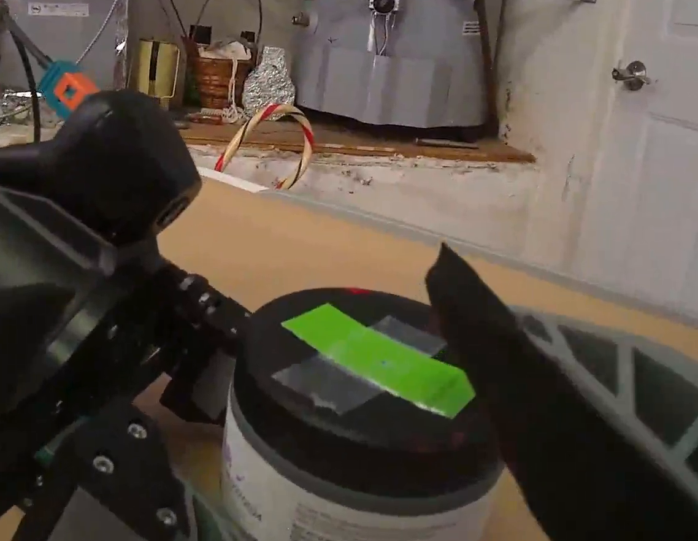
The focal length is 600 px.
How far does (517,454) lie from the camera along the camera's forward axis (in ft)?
0.313

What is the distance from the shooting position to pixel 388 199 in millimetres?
1581

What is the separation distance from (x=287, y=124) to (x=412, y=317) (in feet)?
4.790

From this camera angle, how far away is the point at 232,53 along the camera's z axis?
1.622 meters

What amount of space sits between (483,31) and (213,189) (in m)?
1.399

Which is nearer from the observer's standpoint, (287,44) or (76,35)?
(76,35)

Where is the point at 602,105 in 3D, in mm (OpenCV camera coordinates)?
(653, -402, 1521)

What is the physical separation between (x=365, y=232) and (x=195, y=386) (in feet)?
0.836

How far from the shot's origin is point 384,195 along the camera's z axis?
1573 millimetres

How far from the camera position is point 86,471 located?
0.134 meters

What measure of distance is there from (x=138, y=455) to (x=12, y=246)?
6.7 centimetres

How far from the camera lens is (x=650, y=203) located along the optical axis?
1.412 meters

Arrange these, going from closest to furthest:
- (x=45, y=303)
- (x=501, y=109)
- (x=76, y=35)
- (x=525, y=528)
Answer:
1. (x=45, y=303)
2. (x=525, y=528)
3. (x=76, y=35)
4. (x=501, y=109)

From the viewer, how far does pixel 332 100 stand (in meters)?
1.649

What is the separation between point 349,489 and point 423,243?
12.64 inches

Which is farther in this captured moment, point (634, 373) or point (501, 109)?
point (501, 109)

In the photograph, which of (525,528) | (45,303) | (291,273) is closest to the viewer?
(45,303)

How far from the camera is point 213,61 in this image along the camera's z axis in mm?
1594

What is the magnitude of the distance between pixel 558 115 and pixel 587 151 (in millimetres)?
147

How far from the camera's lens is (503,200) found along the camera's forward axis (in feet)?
5.586

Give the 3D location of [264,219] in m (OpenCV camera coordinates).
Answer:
(-0.061, -0.035, 0.446)

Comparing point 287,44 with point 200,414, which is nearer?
point 200,414

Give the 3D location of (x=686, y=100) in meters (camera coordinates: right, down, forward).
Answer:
(0.746, -0.349, 1.292)
